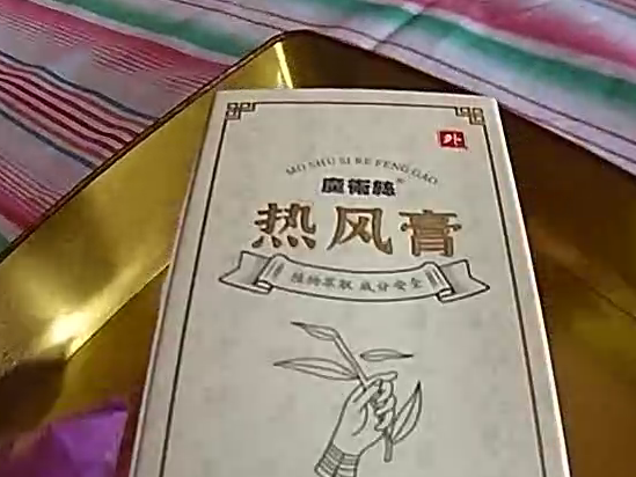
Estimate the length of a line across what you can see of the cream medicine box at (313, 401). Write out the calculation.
Physical span ≈ 5.0 cm
Opposite edges: (144, 401), (555, 401)
Apparent span = 555 − 144 = 411 px
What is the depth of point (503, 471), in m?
0.079
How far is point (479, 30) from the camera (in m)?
0.271
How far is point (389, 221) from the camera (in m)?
0.102
